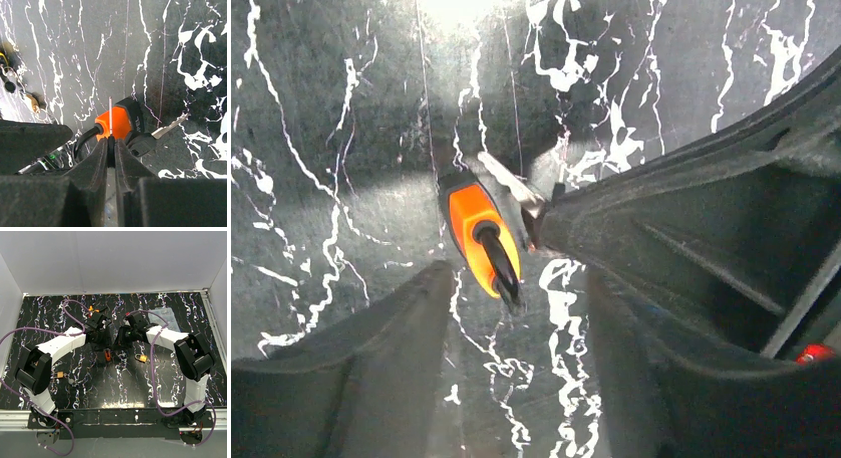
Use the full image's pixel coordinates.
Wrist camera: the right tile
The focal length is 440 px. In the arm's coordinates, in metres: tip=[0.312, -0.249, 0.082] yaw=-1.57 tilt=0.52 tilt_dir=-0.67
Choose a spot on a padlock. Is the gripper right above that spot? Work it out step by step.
Padlock: pixel (478, 225)
Where the gripper would land: (506, 255)
Error right in the picture: about -0.006 m
Error up in the picture: about 0.006 m
Picture right, in the arm's axes = (cos(yaw), sin(yaw)) = (cos(-1.57), sin(-1.57)) = (0.001, -1.000)
Picture up, in the arm's axes = (-sin(yaw), cos(yaw)) = (1.000, 0.001)
Move = error right * picture right + error up * picture up = -0.006 * (0.001, -1.000) + 0.006 * (1.000, 0.001) = (0.006, 0.006) m
Target = tip + move = (0.312, -0.249) + (0.006, 0.006) = (0.318, -0.243) m
Length of the move = sqrt(0.006^2 + 0.006^2) = 0.008 m
Lined up (within 0.02 m)? 0.008 < 0.02, so yes
